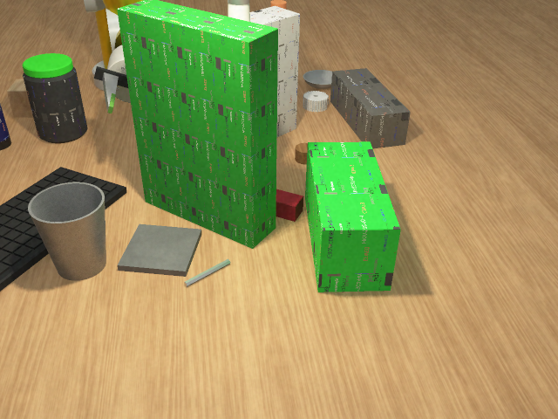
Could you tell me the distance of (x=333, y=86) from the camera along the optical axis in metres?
1.156

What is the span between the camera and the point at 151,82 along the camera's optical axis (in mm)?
746

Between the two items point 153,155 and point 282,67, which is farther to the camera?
point 282,67

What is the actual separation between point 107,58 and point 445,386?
92.9 cm

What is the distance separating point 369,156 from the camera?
80.9cm

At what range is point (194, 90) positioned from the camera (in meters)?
0.709

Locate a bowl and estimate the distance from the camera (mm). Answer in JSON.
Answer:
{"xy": [318, 78], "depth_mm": 1272}

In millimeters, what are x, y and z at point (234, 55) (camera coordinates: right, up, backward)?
(-49, 172, -647)

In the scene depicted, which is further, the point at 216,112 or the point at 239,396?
the point at 216,112

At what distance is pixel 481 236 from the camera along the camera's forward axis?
826 millimetres

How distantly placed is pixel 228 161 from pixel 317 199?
123 mm

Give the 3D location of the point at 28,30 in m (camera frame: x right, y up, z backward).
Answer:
(-0.649, 0.462, -1.510)

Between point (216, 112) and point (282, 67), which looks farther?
point (282, 67)

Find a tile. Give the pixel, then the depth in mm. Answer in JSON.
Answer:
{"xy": [160, 250], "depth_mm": 778}

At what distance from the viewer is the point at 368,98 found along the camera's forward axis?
1.047 m

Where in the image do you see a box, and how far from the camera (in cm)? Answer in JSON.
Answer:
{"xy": [204, 115], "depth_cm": 72.1}

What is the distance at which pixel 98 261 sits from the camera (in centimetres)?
73.9

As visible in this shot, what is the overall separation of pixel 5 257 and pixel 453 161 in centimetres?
71.5

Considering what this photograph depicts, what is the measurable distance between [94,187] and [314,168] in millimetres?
286

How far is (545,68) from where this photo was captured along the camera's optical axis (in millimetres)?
1360
